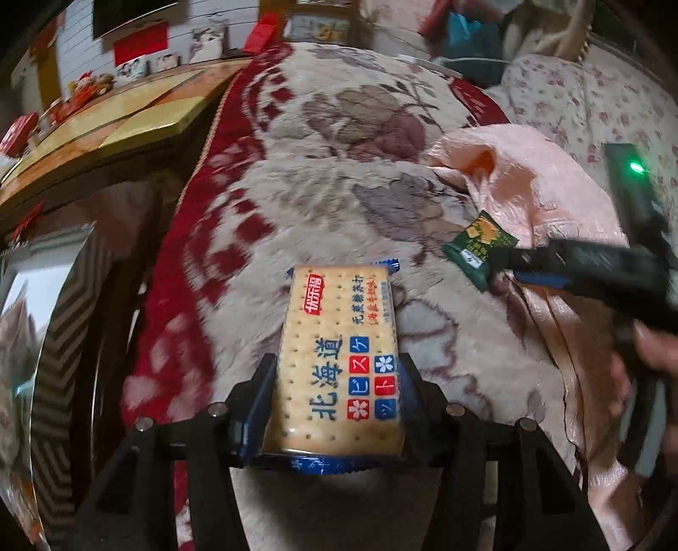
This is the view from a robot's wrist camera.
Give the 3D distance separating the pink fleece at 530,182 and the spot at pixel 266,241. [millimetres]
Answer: ~249 millimetres.
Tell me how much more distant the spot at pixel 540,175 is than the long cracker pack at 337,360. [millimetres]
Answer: ~67 millimetres.
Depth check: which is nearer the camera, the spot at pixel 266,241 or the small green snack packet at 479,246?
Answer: The spot at pixel 266,241.
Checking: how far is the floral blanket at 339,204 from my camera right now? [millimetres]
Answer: ~216 millimetres.
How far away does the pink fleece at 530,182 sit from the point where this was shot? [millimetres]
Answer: ~184 millimetres.
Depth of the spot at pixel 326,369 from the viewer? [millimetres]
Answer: ~105 millimetres.
